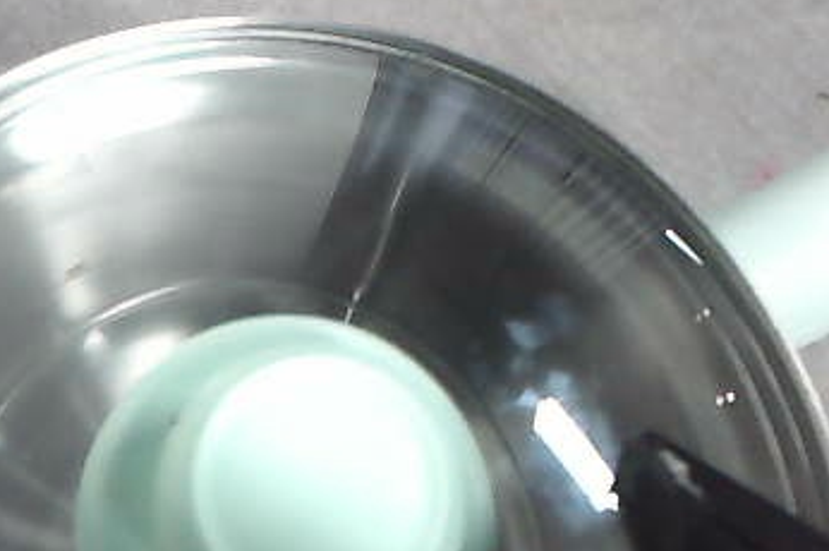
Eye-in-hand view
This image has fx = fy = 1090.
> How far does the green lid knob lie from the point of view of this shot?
10.4 cm
